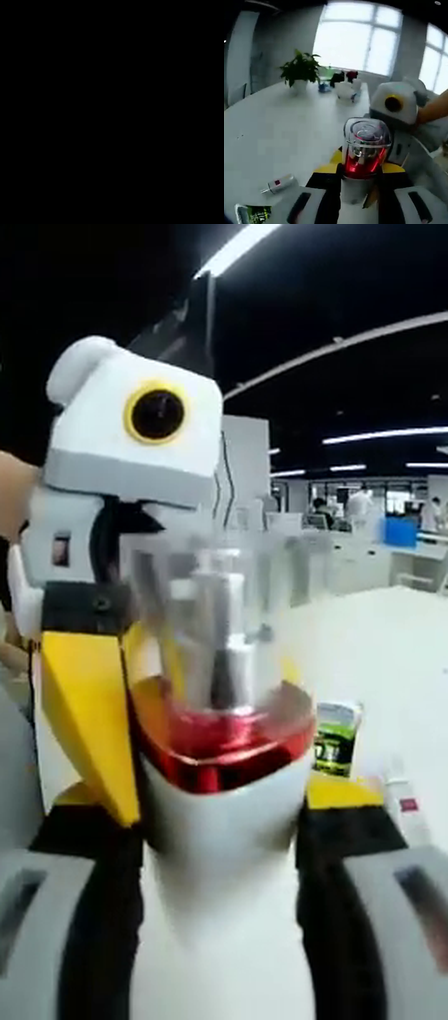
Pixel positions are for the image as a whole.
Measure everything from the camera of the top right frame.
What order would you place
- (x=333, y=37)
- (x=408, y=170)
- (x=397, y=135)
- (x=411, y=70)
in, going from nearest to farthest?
(x=397, y=135) < (x=408, y=170) < (x=411, y=70) < (x=333, y=37)

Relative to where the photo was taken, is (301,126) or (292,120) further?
(292,120)

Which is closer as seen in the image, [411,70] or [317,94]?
[317,94]

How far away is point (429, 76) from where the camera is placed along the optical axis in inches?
60.85

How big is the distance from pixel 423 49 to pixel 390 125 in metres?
2.44

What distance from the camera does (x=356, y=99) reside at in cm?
80.1

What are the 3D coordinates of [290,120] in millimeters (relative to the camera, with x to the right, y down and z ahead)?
(-233, 41, 506)

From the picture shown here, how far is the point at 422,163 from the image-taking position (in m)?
0.15

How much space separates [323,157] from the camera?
12.89 inches

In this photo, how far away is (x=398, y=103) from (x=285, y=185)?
0.30m

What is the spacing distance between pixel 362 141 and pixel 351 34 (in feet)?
7.59

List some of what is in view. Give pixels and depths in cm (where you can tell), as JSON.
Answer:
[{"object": "small tube", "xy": [280, 183], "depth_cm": 19.4}, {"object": "potted plant", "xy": [300, 70], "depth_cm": 75.0}, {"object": "long white table", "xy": [275, 130], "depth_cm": 42.5}, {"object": "clear cap", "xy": [365, 150]}]

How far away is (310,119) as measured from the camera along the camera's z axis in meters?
0.53

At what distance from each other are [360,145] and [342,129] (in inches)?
15.86

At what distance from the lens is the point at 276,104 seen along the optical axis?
0.66 meters

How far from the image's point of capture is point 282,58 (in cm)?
209.5

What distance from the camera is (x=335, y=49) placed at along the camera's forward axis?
1.93 metres

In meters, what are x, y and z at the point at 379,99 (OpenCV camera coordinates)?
(0.061, -0.019, 0.142)
